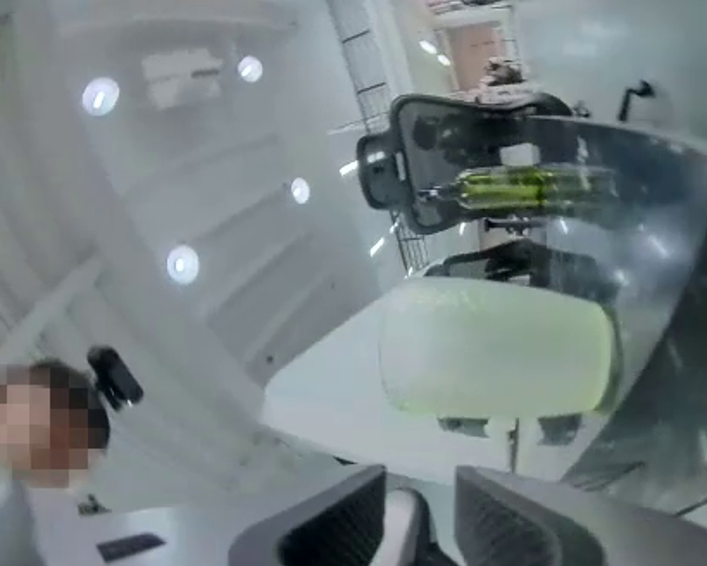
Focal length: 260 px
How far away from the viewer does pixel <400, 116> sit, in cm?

Approx. 87.5 cm

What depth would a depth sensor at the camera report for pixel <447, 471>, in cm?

Approx. 103.4 cm

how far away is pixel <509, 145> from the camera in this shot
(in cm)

Approx. 80.0 cm

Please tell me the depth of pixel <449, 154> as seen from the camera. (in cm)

Approx. 88.2 cm

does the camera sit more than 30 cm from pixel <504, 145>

Yes

